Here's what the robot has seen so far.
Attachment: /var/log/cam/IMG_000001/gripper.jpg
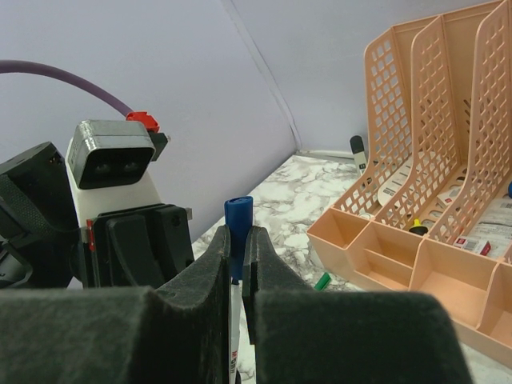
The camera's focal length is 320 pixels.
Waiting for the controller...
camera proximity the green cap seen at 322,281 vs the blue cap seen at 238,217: The blue cap
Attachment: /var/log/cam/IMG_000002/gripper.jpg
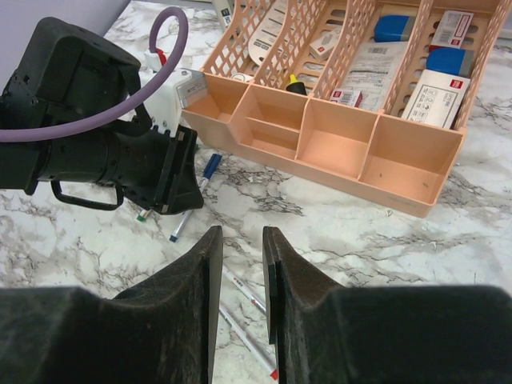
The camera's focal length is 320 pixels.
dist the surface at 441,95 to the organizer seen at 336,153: 6 inches
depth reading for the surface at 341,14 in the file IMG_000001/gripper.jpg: 23 inches
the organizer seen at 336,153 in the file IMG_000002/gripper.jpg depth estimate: 16 inches
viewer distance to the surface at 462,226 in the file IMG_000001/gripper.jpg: 18 inches
